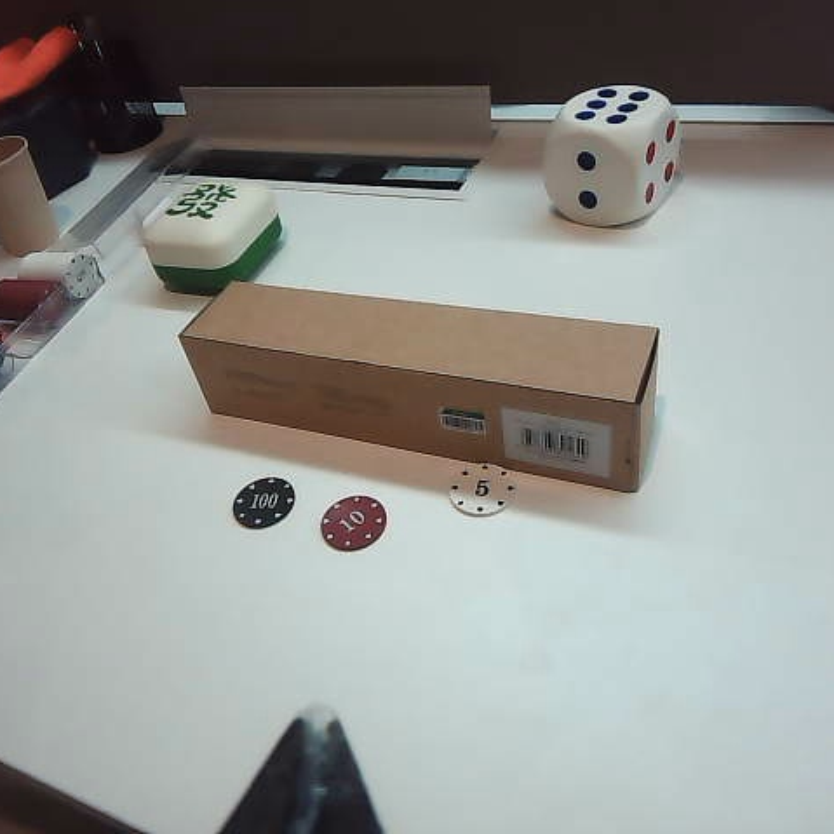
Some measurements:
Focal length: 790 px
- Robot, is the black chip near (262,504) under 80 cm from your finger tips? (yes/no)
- Yes.
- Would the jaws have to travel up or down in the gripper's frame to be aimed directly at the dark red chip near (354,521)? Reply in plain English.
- For pointing at the dark red chip near (354,521), the required vertical shift in the gripper's own frame is down.
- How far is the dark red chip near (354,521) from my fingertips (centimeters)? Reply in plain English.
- Measured at the fingertips, my distance to the dark red chip near (354,521) is 36.4 cm.
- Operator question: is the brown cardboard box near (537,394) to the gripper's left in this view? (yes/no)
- No.
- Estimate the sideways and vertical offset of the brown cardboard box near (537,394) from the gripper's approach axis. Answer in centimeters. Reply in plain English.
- To line the gripper up with the brown cardboard box near (537,394) in its own frame, it should move 8.1 cm to the right and 12.9 cm down.
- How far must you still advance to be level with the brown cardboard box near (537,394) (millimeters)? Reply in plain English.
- Depth-wise, along the approach, the brown cardboard box near (537,394) lies in front of the fingers by 302 mm.
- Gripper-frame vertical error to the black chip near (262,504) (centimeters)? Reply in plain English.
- The TCP, moving up or down in gripper coordinates to center on the black chip near (262,504), needs to go 21.7 cm down.
